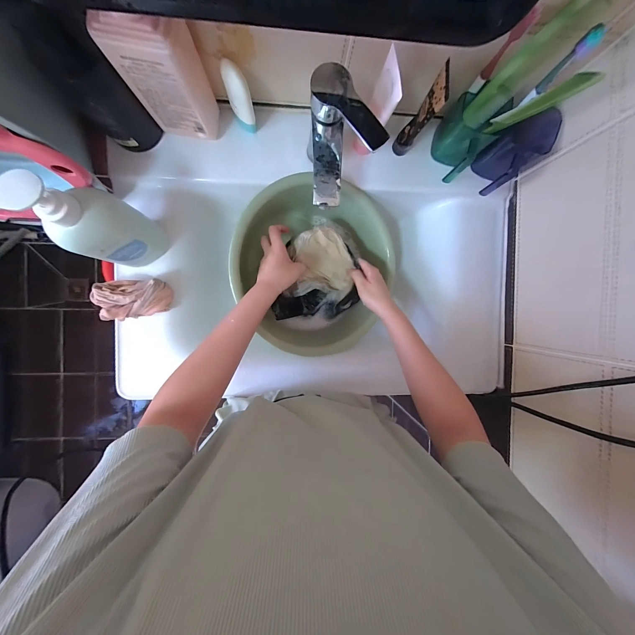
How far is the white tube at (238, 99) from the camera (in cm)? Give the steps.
Edge pixels: (227, 58), (250, 131)
Real span ≈ 11.4 cm
Span in pixels = √((250 - 227)² + (131 - 58)²) = 77 px
Focal length ≈ 270 px
Distance from the camera = focal length × real span / span in pixels = 270 × 11.4 / 77 = 40.0 cm
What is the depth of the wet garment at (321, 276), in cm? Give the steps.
Edge pixels: (316, 225), (316, 329)
Real span ≈ 20.2 cm
Span in pixels = 329 - 225 = 104 px
Distance from the camera = focal length × real span / span in pixels = 270 × 20.2 / 104 = 52.4 cm
